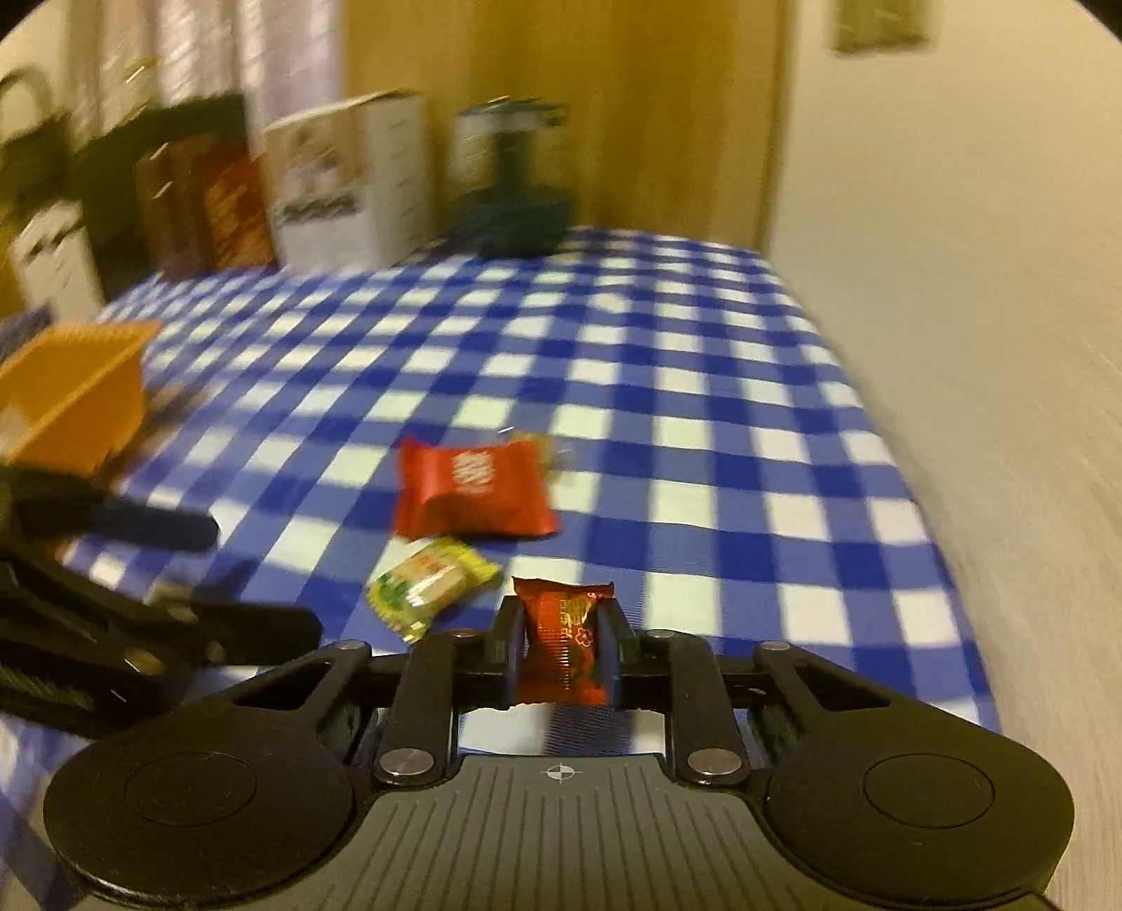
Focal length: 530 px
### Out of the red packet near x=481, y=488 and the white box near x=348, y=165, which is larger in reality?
The white box

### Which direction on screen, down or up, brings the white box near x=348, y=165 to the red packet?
Down

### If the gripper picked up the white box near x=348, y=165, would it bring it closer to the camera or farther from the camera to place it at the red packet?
Closer

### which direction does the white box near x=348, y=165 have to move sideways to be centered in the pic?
Right

